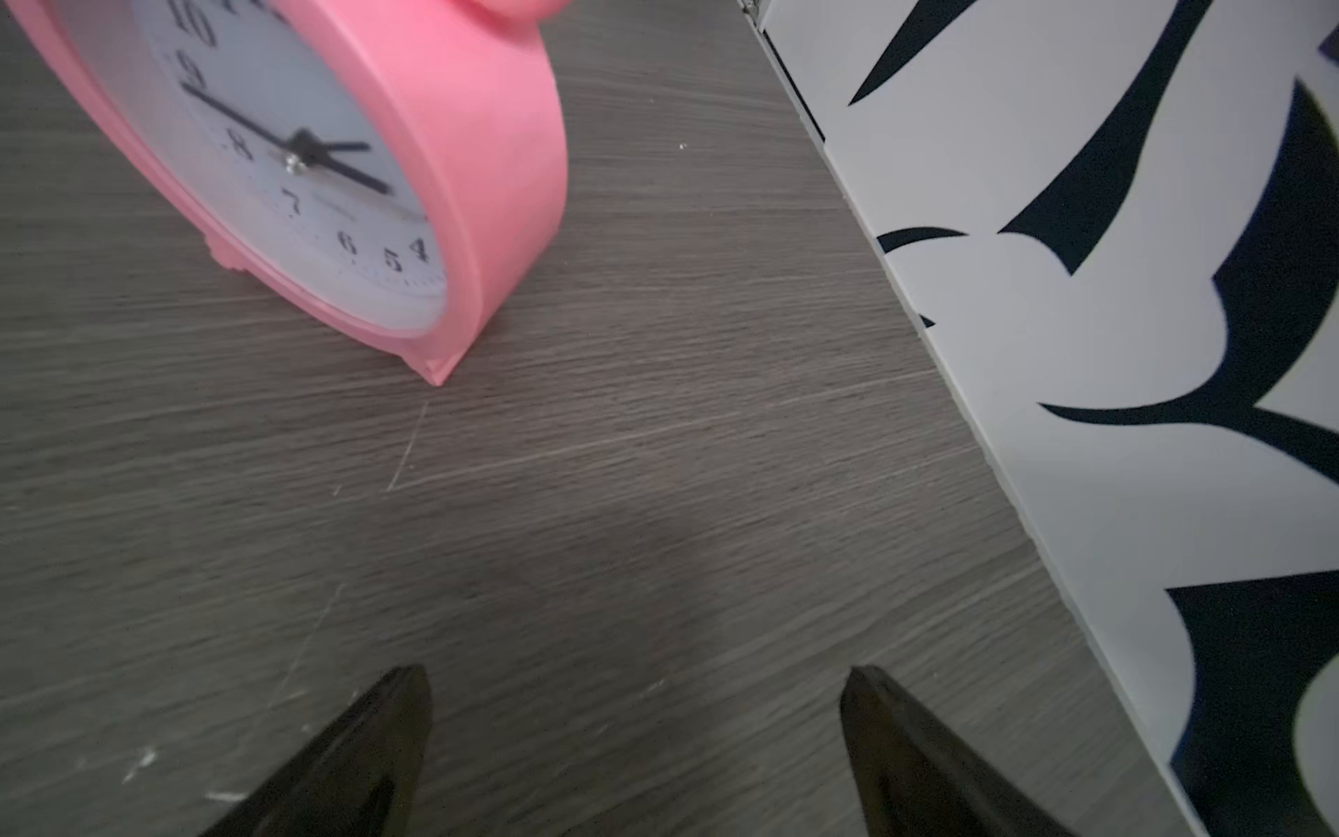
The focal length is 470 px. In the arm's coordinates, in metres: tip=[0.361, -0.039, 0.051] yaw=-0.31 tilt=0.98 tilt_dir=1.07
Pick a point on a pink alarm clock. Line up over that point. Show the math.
Pink alarm clock: pixel (351, 213)
Going straight down, the gripper lands at: (616, 688)
Offset right in the picture ~ -0.080 m
Offset up in the picture ~ 0.094 m
Picture right, in the arm's axes = (cos(yaw), sin(yaw)) = (cos(-0.31), sin(-0.31)) = (0.952, -0.305)
Picture up, in the arm's axes = (-sin(yaw), cos(yaw)) = (0.305, 0.952)
Move = offset right * picture right + offset up * picture up = -0.080 * (0.952, -0.305) + 0.094 * (0.305, 0.952) = (-0.047, 0.114) m
Target = tip + move = (0.361, -0.039) + (-0.047, 0.114) = (0.314, 0.075) m
Distance to move = sqrt((-0.047)**2 + 0.114**2) = 0.123 m
Lined up before moving (within 0.02 m)? 0.123 >= 0.02, so no
